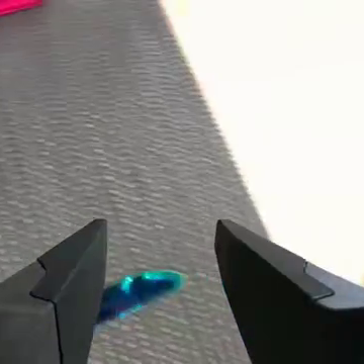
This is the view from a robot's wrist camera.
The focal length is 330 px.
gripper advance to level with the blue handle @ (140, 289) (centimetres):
8.0
